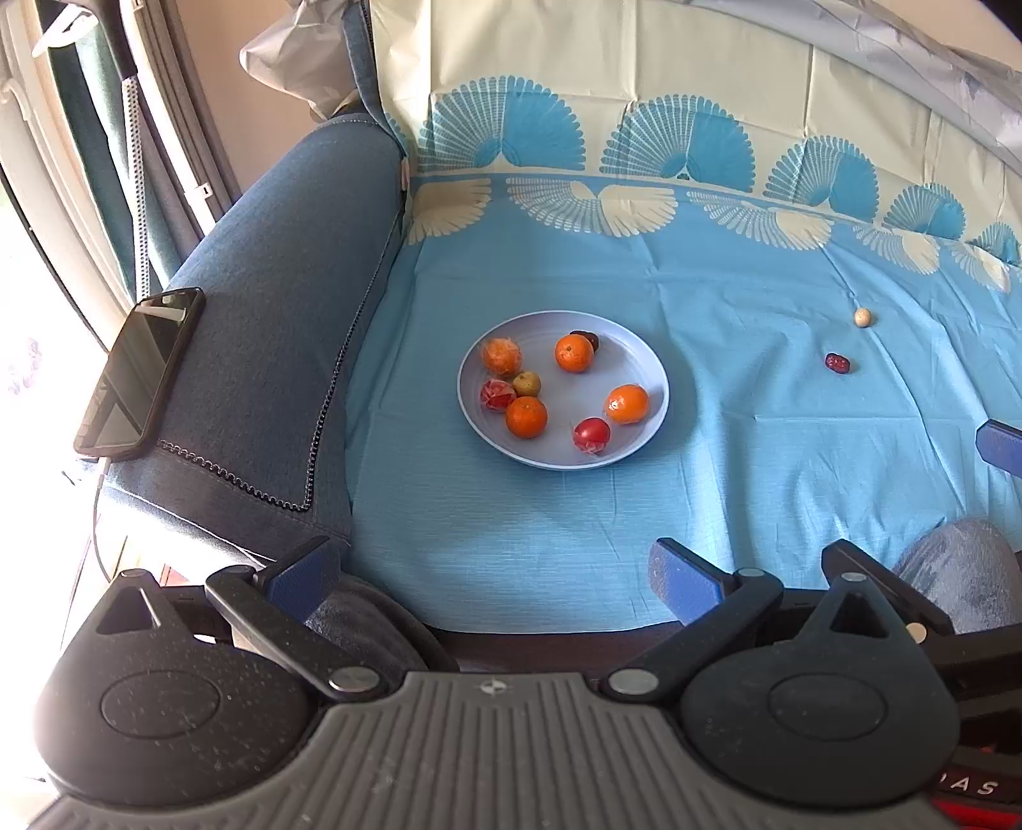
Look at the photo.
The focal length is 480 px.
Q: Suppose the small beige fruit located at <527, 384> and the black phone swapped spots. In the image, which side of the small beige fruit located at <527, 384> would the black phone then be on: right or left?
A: right
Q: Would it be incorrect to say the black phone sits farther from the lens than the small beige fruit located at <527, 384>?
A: yes
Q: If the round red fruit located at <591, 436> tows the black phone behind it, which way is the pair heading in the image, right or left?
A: right
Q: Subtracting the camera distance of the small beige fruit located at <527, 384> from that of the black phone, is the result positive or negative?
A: negative
